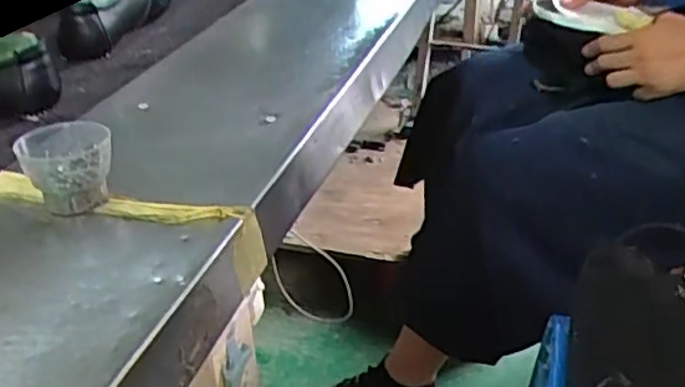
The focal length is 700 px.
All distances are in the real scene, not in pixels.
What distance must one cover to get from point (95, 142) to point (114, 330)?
0.548ft

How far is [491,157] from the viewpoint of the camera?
3.195 feet

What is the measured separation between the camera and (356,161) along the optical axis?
1759mm

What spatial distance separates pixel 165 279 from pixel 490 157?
0.639 m

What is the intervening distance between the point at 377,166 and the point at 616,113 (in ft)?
2.880

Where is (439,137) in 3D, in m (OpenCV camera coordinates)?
(0.141, -0.081, 1.014)

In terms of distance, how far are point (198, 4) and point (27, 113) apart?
0.416 metres

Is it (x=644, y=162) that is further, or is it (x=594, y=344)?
(x=644, y=162)

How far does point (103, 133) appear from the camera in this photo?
19.76 inches

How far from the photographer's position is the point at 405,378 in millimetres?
1091

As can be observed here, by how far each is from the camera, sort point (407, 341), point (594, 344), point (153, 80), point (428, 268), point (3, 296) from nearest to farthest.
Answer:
point (3, 296) → point (594, 344) → point (153, 80) → point (407, 341) → point (428, 268)

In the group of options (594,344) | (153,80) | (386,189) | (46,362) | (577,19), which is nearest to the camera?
(46,362)

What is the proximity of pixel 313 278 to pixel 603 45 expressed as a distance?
0.734 meters

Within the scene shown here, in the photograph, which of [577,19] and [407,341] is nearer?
[577,19]

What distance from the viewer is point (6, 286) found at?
16.85 inches

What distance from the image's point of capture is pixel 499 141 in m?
0.944

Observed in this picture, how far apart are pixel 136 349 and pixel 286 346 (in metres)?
1.018

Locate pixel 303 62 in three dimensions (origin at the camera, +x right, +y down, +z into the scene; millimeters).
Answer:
(-41, -139, 746)

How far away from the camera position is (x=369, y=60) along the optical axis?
2.373 ft

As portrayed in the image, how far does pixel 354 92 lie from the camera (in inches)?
26.80

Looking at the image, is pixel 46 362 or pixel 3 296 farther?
pixel 3 296

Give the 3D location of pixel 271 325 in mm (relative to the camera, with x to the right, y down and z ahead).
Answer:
(-144, 267, 1415)

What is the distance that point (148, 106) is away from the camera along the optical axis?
663mm
